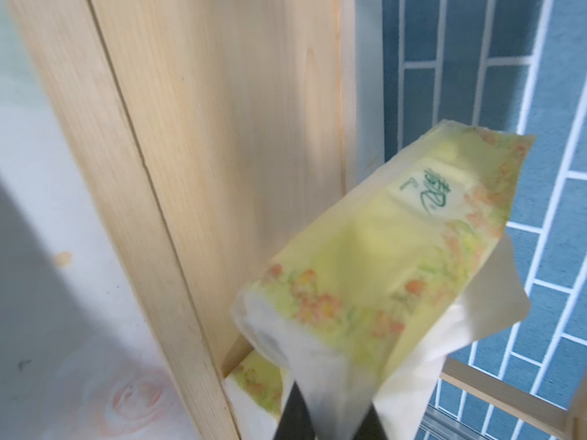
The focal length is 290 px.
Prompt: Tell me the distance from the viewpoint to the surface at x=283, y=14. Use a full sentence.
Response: The surface at x=283, y=14 appears at a camera distance of 161 mm.

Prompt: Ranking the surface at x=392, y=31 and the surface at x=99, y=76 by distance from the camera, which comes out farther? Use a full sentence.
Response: Comparing the surface at x=392, y=31 with the surface at x=99, y=76, the object at greater depth is the surface at x=392, y=31.

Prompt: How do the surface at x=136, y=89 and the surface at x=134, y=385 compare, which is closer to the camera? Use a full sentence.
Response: Of the surface at x=134, y=385 and the surface at x=136, y=89, the one nearer the lens is the surface at x=136, y=89.

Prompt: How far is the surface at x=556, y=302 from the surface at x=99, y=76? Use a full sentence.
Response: The distance of the surface at x=556, y=302 from the surface at x=99, y=76 is about 424 mm.

